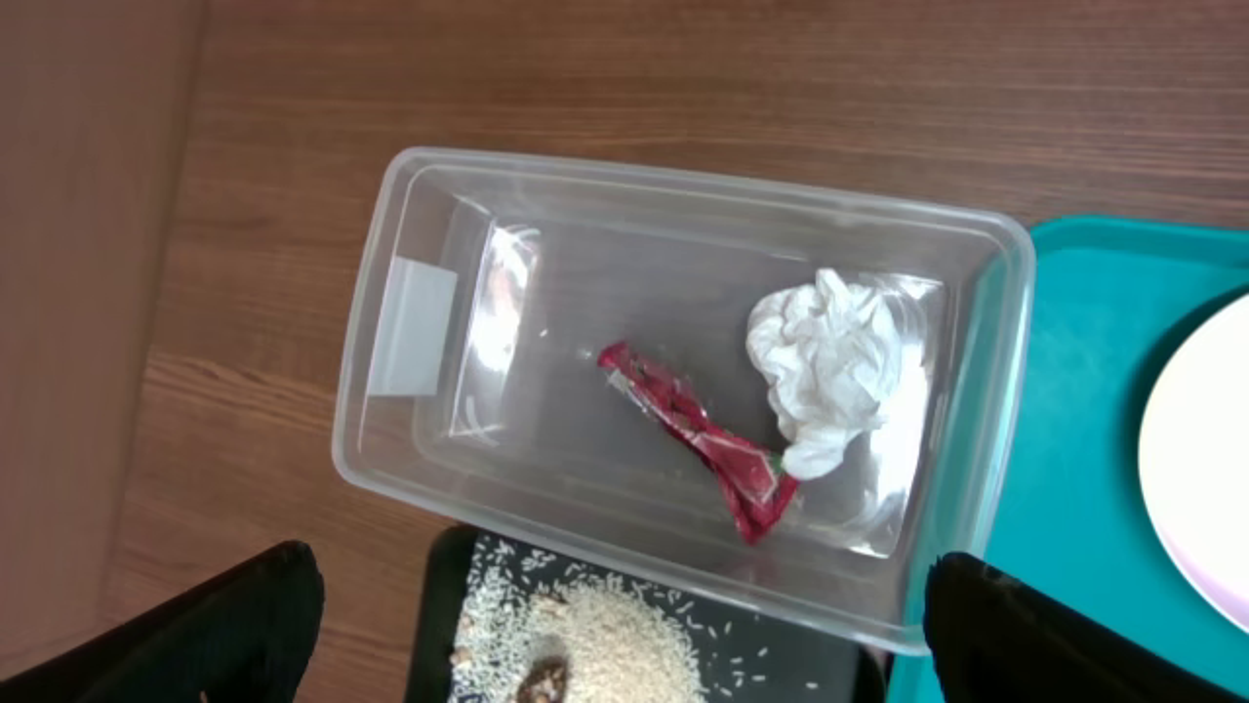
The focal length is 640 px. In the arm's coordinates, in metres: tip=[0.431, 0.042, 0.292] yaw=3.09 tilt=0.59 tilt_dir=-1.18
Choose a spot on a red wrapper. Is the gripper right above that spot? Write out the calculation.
Red wrapper: at (756, 487)
Spot straight below the gripper: (756, 448)
Error right in the picture ≈ 0.000 m
Error up in the picture ≈ -0.021 m
Picture right, in the arm's axes = (cos(yaw), sin(yaw)) = (cos(3.09), sin(3.09)) = (-0.999, 0.052)
Picture up, in the arm's axes = (-sin(yaw), cos(yaw)) = (-0.052, -0.999)
Move = error right × picture right + error up × picture up = 0.000 × (-0.999, 0.052) + (-0.021) × (-0.052, -0.999) = (0.001, 0.021) m
Target = tip + move = (0.431, 0.042) + (0.001, 0.021) = (0.432, 0.063) m
Length of the move = √(0.001² + 0.021²) = 0.021 m
Lined up (within 0.02 m)? 0.021 ≥ 0.02, so no
